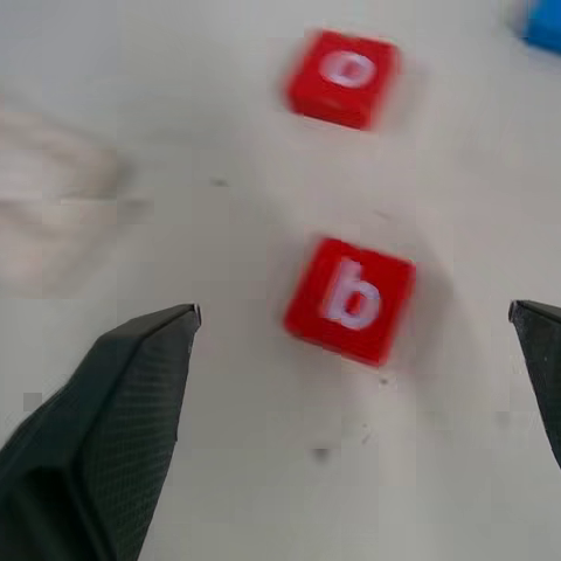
Seen from the camera, the red block seen at column 350, row 298 lies at a depth of 0.14 meters.
Width-wise, the red block seen at column 350, row 298 comes in at 0.03 meters.
